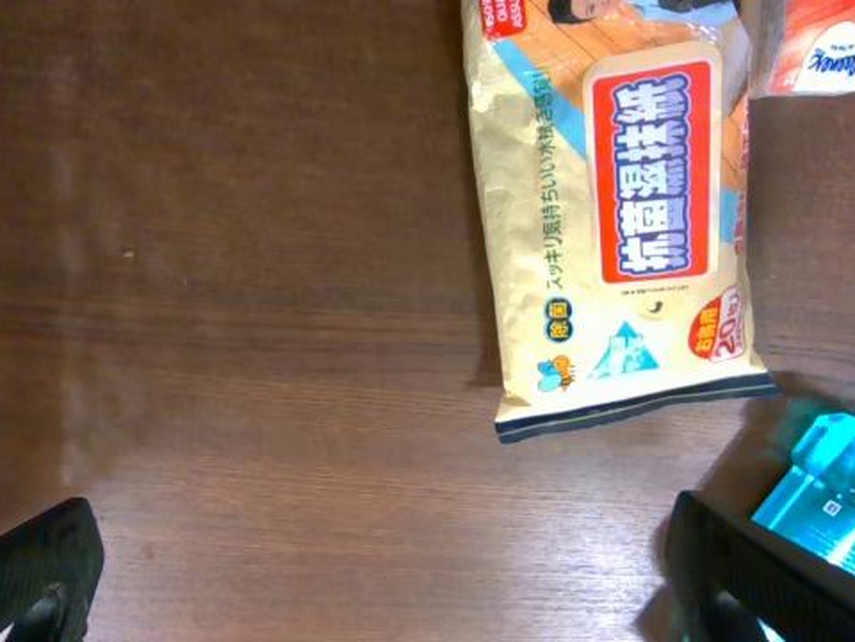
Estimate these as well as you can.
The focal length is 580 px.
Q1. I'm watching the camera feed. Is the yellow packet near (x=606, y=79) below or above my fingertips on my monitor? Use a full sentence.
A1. The yellow packet near (x=606, y=79) appears above the fingertips in the image.

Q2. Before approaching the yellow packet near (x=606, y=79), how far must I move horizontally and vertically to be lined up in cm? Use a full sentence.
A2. In the plane at right angles to the fingers, the tool must move to align with the yellow packet near (x=606, y=79) by 8.9 cm to the right and 5.8 cm up.

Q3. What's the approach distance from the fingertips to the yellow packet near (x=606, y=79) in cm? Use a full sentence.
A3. Projected onto the approach axis, the distance from the fingertips to the yellow packet near (x=606, y=79) comes to 17.9 cm.

